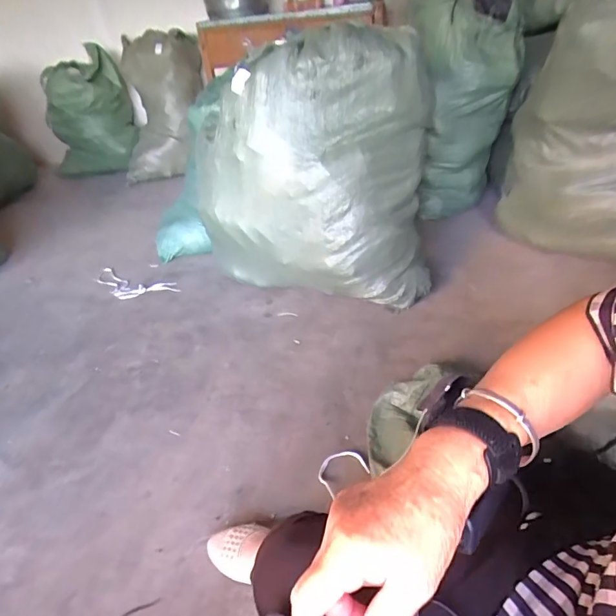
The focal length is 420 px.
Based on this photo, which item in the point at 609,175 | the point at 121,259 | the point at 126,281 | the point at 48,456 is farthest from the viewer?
the point at 121,259

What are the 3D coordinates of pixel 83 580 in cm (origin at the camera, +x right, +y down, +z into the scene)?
(-39.8, 48.3, 75.0)

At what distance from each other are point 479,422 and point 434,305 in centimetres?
120.1

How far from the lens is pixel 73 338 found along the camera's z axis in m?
1.434

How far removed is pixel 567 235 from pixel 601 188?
0.179 metres

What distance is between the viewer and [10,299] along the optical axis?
166.1cm

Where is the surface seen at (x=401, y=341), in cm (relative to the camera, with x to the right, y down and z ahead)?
(28.0, 10.2, 126.7)

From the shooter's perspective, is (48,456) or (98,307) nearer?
(48,456)

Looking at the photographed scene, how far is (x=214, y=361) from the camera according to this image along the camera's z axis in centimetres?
124.6

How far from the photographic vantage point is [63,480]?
3.017 feet

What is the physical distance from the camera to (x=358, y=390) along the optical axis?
1118mm

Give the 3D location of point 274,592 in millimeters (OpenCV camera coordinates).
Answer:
(-26, 218, 325)

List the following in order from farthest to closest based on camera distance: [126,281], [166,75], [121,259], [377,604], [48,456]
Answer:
1. [166,75]
2. [121,259]
3. [126,281]
4. [48,456]
5. [377,604]

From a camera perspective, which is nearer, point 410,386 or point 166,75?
point 410,386

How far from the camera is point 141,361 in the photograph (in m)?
1.242

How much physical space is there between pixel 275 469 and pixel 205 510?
16.1cm

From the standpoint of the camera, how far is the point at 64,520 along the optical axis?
84.6 cm

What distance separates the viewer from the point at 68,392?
114.5 centimetres

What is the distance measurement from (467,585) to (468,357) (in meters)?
0.946

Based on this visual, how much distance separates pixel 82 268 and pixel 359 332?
137.5 centimetres

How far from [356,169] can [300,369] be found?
59.8 centimetres

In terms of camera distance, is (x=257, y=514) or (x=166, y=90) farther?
(x=166, y=90)

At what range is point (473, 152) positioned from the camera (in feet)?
6.990
